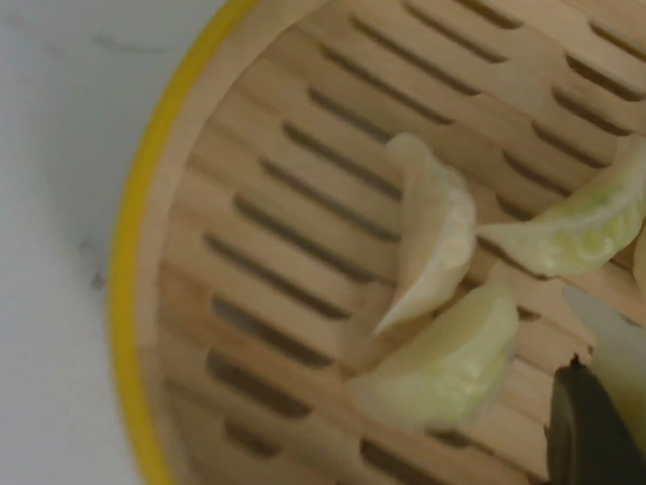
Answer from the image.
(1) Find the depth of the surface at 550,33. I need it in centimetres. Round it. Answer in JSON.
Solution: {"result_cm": 23}
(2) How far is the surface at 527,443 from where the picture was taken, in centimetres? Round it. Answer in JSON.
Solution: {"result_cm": 20}
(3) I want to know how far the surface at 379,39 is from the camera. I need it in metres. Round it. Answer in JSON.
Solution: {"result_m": 0.23}
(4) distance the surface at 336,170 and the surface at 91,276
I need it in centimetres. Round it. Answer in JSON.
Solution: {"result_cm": 9}
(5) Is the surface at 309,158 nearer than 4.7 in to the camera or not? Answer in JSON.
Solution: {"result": false}
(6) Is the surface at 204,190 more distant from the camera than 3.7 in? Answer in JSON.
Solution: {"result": true}
